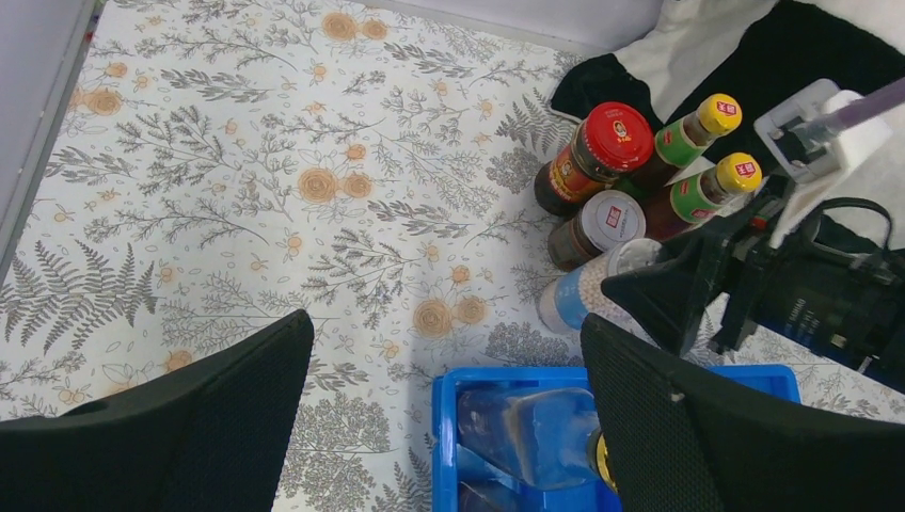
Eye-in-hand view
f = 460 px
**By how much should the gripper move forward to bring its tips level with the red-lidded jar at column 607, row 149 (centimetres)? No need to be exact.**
25 cm.

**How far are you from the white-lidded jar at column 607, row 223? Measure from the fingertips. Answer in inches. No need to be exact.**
Around 12 in, I'd say.

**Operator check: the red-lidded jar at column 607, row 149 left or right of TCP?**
I'm going with right.

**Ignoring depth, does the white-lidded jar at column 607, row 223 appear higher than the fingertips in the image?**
Yes.

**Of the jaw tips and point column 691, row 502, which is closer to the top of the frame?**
The jaw tips are nearer the top of the frame than point column 691, row 502.

